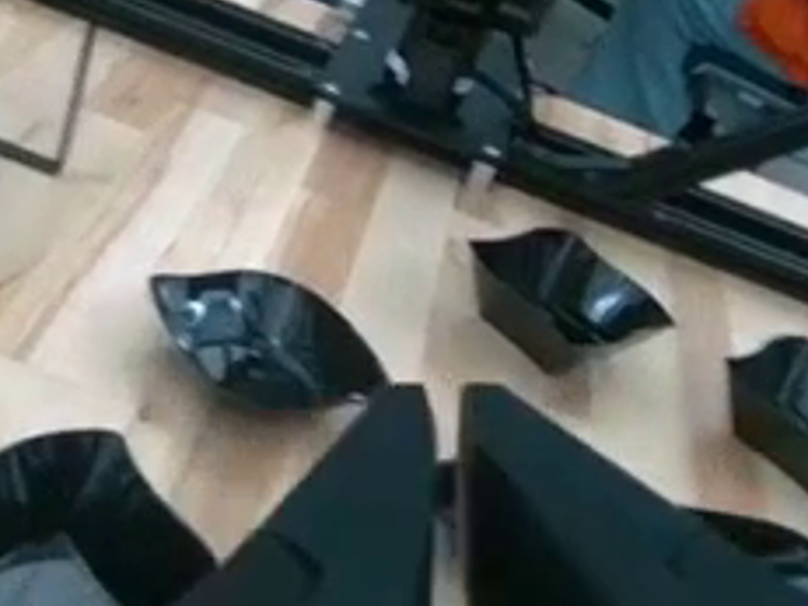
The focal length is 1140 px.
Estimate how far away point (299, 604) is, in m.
0.064
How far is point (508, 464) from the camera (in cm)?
8.7
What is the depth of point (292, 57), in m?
0.764
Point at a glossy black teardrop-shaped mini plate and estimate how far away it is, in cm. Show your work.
Position in the image: (274, 345)
Edge pixels: (173, 339), (365, 339)
Apparent size = 365 − 173 = 192 px
Real size ≈ 8.4 cm
Distance from the camera = focal length × real size / apparent size = 1140 × 8.4 / 192 = 49.9 cm
